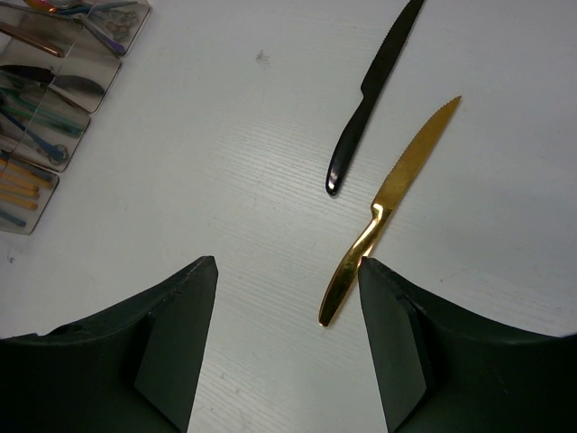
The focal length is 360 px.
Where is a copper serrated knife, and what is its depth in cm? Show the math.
Position in the image: (406, 170)
Opposite edges: (318, 317), (443, 106)
Span in pixels = sqrt((443 - 318)^2 + (317 - 106)^2) = 245 px
Physical span ≈ 20.0 cm
Depth = focal length * physical span / span in pixels = 360 * 20.0 / 245 = 29.4 cm
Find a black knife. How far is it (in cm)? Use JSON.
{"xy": [42, 76], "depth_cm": 45.1}
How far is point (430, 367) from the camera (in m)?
0.073
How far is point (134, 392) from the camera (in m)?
0.074
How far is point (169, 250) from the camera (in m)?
0.337
